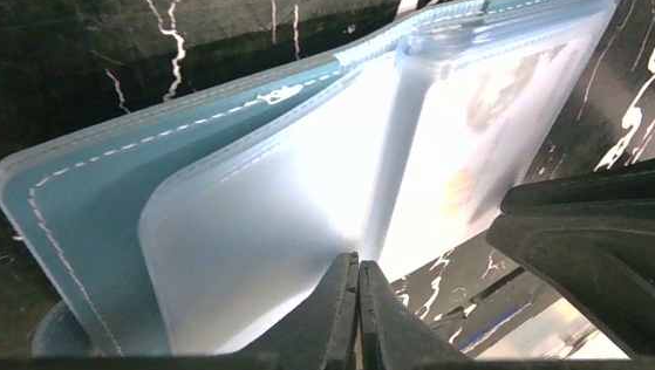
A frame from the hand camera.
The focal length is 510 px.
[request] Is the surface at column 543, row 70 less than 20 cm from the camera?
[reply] Yep
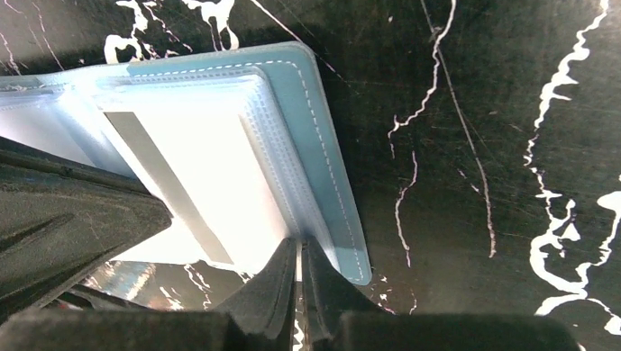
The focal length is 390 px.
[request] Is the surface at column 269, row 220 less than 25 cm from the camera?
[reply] Yep
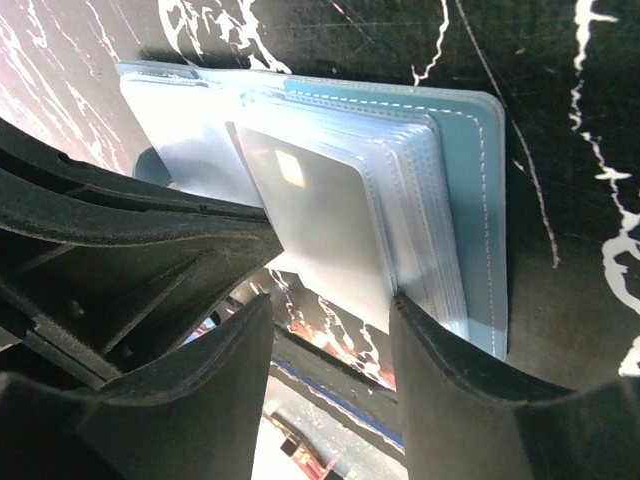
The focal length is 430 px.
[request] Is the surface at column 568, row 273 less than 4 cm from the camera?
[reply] Nope
